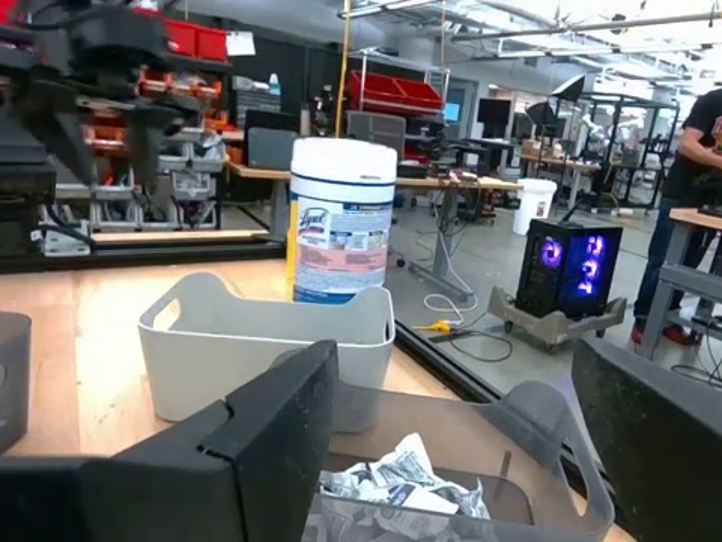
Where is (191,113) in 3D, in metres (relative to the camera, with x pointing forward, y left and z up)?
(0.511, 0.170, 0.159)

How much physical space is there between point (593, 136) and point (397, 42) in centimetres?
228.9

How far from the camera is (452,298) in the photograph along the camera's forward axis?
10.900 ft

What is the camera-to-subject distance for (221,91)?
2.420m

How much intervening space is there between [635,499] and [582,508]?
310 mm

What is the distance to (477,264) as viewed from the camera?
410.2cm

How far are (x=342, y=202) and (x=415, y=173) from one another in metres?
2.911

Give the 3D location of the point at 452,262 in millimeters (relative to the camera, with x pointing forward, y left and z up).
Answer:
(4087, -776, 69)

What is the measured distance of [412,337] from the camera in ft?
1.861

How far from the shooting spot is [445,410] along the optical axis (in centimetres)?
38.3

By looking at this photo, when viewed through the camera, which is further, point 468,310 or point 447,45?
point 447,45

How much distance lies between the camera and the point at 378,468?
33.7cm

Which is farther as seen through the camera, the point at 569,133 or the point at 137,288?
the point at 569,133

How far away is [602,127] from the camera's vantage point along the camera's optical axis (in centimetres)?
497.2

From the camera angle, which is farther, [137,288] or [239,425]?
[137,288]

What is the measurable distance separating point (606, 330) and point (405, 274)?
1466 millimetres

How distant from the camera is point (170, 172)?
2.311 meters

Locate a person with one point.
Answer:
(713,166)
